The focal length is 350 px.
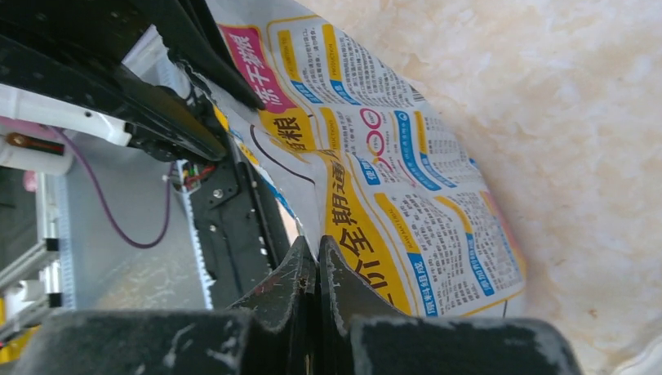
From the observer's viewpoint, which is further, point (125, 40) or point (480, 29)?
point (480, 29)

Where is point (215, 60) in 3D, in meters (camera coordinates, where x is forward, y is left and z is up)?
(0.164, 0.053, 0.059)

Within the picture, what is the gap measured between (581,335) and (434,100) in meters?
0.28

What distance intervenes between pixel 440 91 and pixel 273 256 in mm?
303

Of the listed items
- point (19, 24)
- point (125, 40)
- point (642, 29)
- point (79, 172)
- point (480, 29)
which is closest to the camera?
point (19, 24)

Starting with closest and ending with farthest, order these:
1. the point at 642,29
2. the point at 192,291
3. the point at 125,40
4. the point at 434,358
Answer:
the point at 434,358 < the point at 125,40 < the point at 642,29 < the point at 192,291

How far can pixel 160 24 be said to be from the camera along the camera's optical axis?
144mm

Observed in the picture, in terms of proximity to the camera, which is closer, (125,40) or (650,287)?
(125,40)

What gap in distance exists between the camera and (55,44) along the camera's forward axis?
0.439ft

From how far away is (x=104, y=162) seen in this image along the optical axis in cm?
71.6

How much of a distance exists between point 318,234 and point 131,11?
115 millimetres

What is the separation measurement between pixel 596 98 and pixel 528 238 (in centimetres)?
14.9

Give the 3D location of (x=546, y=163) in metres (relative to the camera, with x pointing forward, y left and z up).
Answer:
(0.348, -0.212, 0.023)

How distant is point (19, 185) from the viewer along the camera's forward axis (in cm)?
259.1

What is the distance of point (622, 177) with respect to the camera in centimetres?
31.8

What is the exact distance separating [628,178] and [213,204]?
50.3cm

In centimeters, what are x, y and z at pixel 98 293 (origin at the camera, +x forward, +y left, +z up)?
(64.7, 43.7, -19.9)

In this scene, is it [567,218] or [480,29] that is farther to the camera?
[480,29]

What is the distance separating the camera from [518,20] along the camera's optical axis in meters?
0.38

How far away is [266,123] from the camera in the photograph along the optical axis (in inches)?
7.30

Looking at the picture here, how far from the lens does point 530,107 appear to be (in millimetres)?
364

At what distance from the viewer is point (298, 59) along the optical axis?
0.741ft

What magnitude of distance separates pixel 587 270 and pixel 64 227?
2.968 ft
